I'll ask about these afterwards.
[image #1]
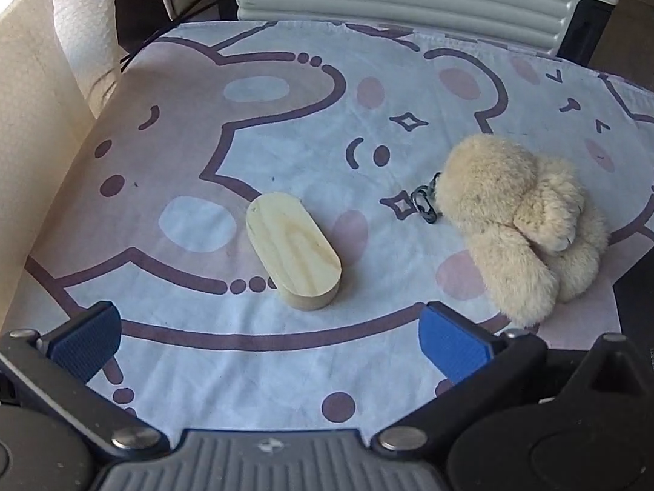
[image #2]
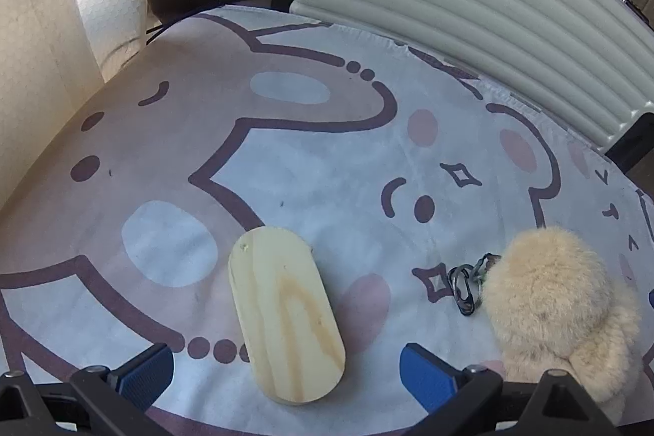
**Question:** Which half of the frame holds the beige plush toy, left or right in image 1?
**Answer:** Right

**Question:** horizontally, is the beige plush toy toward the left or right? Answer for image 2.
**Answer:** Right

